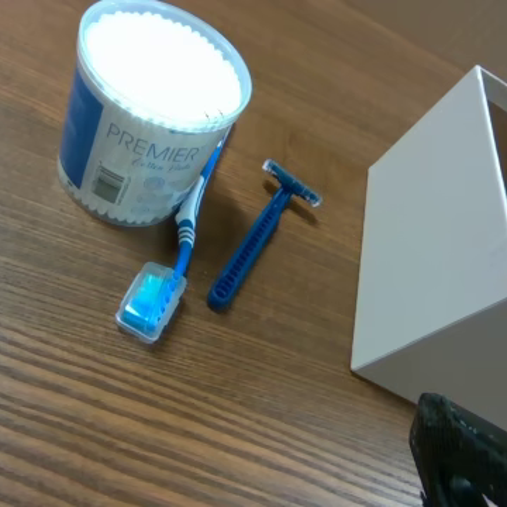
The along-axis distance from the fingertips to the box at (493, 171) works out to 0.14m.
In this image, the box sits on the gripper's right.
